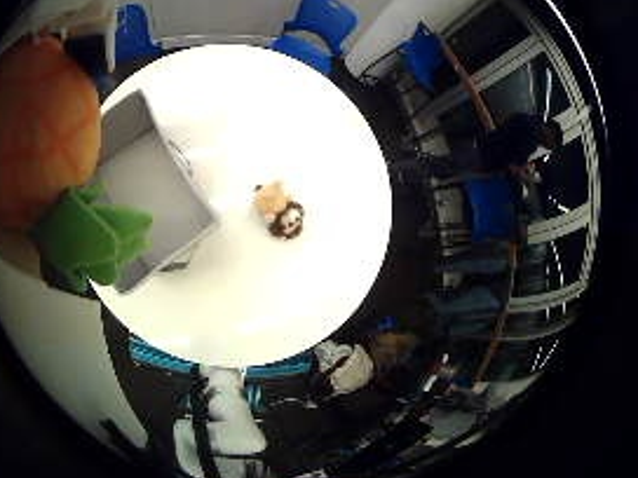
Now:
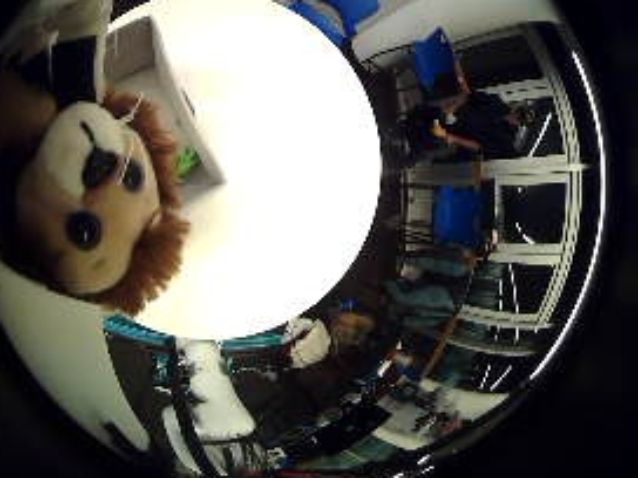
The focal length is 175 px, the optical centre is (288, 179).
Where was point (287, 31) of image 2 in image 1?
[269, 70]
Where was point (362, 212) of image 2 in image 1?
[380, 229]
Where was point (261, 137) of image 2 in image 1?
[258, 174]
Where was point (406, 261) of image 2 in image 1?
[446, 267]
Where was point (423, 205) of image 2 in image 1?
[453, 205]
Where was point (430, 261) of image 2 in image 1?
[469, 262]
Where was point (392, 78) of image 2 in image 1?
[392, 85]
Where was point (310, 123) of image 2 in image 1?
[304, 151]
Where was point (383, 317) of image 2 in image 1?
[431, 331]
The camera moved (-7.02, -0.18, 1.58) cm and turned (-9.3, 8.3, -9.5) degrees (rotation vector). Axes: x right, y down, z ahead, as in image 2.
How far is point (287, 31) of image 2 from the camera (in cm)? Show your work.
In image 1: (269, 70)
Lens distortion: too large to triangulate
Estimated depth ≈ 47.9 cm
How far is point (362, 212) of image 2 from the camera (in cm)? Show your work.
In image 1: (380, 229)
Lens distortion: too large to triangulate
Estimated depth ≈ 59.5 cm
